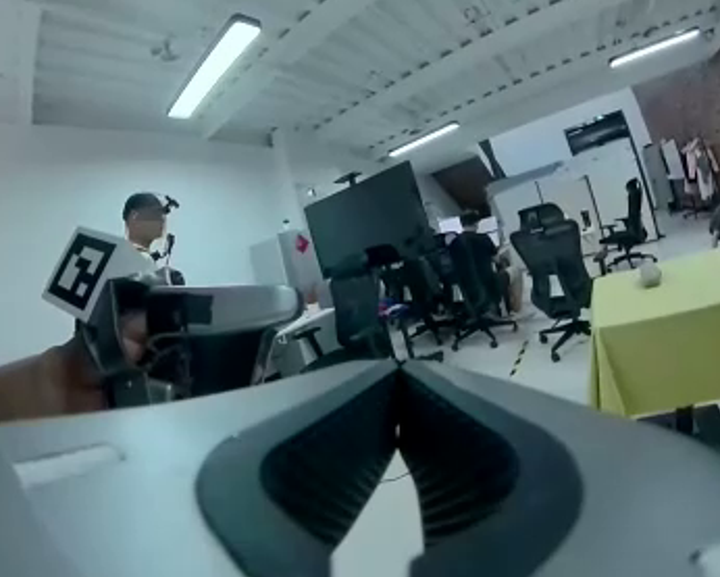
Please verify whether the lens is less than 1 ft from the case at pixel (x=648, y=267).

No.

Please verify whether the lens is less than 20 ft from pixel (x=623, y=26).

Yes.

Please verify whether the lens is less than 4 ft from pixel (x=175, y=65).

No.

Please verify whether the lens is less than 19 ft from pixel (x=281, y=267).

Yes.

Please verify whether the lens is less than 3.6 ft from pixel (x=392, y=28).

No.

Please verify whether the lens is less than 4.3 ft from pixel (x=286, y=261).

No.

Can you tell me which is farther away, pixel (x=454, y=9) or pixel (x=134, y=151)?

Pixel (x=134, y=151).

